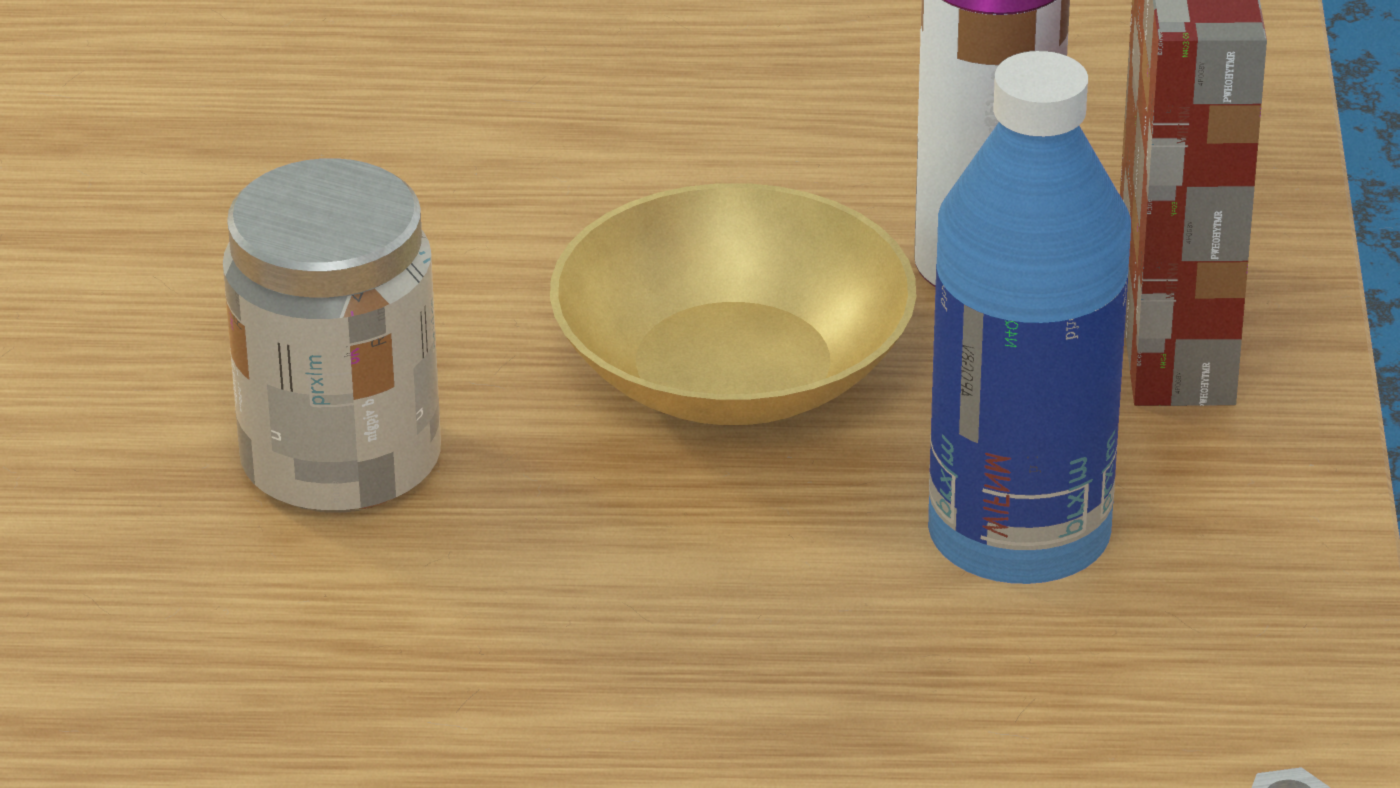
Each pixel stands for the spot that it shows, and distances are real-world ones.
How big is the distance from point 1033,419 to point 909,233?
0.725 feet

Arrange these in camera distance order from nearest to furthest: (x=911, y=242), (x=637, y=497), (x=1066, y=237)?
1. (x=1066, y=237)
2. (x=637, y=497)
3. (x=911, y=242)

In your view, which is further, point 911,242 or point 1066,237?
point 911,242

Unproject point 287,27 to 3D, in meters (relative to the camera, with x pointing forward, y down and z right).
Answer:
(1.811, -0.148, -0.167)

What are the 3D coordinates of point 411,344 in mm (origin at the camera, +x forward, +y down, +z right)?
(1530, -17, -99)

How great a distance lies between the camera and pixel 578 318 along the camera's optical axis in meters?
1.613

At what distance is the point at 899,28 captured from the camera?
1.808 metres

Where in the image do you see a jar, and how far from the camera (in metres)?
(332, 335), 1.509 metres

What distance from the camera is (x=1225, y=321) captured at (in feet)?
5.200

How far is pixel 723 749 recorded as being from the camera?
146.5 centimetres

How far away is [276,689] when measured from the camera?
1.489 m

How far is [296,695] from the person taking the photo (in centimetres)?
148.7

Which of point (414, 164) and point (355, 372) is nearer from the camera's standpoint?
point (355, 372)

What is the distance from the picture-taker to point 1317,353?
1633 mm

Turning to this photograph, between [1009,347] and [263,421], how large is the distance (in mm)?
263

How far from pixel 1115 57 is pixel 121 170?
39.7 centimetres

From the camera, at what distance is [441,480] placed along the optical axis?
157.7cm

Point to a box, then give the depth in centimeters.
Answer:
[1190,194], 155.1 centimeters

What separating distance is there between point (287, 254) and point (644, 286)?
0.188 m
